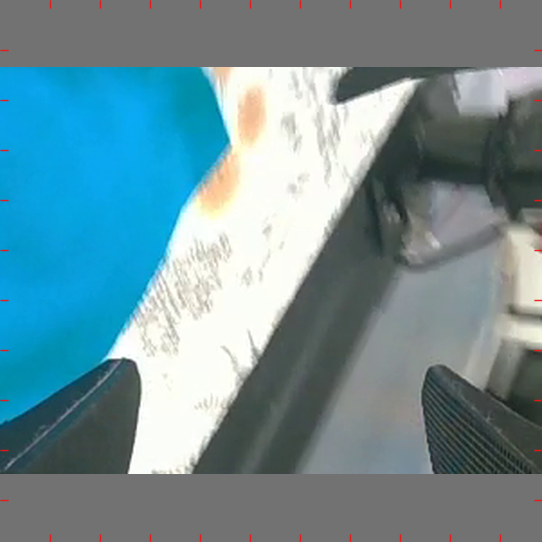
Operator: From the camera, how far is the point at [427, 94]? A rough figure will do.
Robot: Approximately 58 cm.
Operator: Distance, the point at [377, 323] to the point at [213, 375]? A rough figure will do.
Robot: Somewhere around 24 cm.
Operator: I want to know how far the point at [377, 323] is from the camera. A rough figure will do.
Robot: 57 cm or so.
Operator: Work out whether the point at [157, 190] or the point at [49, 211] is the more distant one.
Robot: The point at [157, 190] is deeper.
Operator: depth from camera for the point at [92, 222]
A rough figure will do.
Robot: Approximately 22 cm.
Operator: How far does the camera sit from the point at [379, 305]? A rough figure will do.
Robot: It's roughly 57 cm from the lens.
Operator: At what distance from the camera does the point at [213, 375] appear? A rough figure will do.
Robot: About 36 cm.
